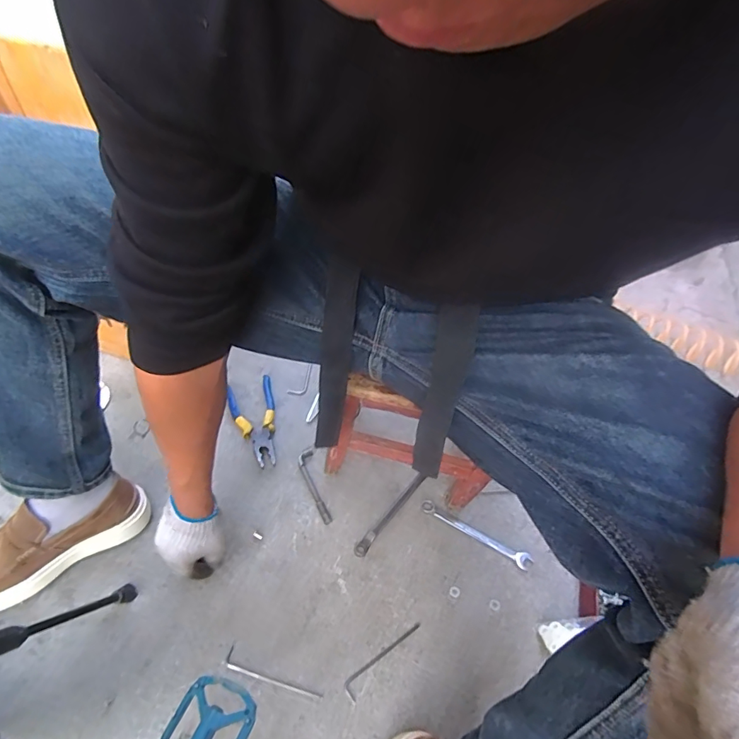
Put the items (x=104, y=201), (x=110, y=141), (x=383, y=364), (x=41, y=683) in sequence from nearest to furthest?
(x=110, y=141) → (x=104, y=201) → (x=383, y=364) → (x=41, y=683)

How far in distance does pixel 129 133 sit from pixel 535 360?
0.324m

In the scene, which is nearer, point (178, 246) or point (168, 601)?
point (178, 246)

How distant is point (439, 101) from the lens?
24.4 centimetres

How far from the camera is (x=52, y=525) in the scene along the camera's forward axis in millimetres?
559

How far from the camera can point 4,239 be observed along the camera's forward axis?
357 millimetres

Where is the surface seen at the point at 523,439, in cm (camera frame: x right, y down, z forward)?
(11.7, 5.7, 36.9)

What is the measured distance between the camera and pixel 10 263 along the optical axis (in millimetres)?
381

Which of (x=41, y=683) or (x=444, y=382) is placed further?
(x=41, y=683)

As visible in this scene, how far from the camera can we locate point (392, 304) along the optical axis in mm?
439

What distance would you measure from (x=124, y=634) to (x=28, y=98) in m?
1.093

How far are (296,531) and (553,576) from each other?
1.343ft

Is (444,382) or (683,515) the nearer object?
(683,515)

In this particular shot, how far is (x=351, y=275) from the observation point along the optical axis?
432mm

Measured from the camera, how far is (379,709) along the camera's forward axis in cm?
57.0

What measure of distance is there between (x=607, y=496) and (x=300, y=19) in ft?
1.050

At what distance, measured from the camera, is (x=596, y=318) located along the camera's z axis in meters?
0.436

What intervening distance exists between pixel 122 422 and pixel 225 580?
35.8 centimetres

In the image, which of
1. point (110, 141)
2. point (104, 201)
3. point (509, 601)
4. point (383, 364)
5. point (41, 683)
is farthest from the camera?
point (509, 601)

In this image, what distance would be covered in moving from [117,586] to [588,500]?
625mm

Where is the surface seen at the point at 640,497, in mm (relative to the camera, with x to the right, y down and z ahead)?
(175, 86, 316)

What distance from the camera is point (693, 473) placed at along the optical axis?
0.314 metres

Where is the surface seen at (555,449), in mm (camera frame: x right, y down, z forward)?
(134, 61, 351)
